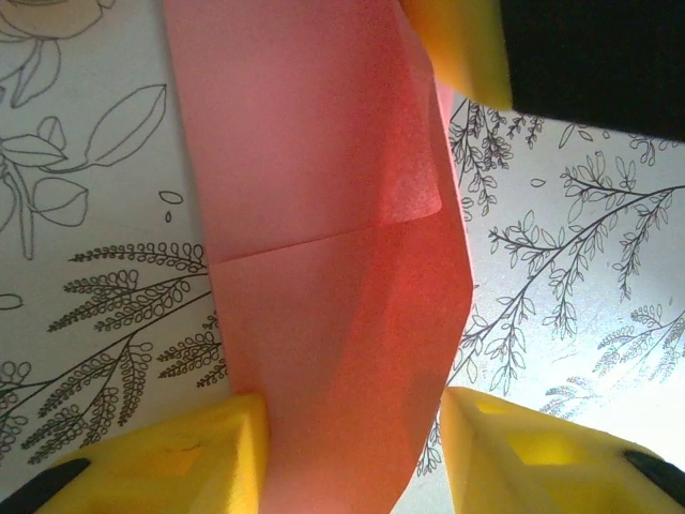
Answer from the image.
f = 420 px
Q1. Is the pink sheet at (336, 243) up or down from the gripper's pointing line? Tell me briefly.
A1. Move the gripper up.

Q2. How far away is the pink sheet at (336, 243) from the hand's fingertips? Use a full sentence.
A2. The distance from the fingertips to the pink sheet at (336, 243) is 38 mm.

